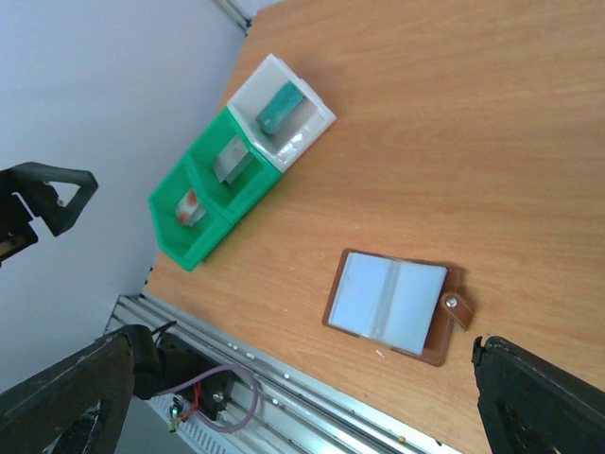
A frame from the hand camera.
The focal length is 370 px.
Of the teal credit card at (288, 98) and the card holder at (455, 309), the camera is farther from the teal credit card.
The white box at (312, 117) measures 5 inches across.
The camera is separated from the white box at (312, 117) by 22 inches.
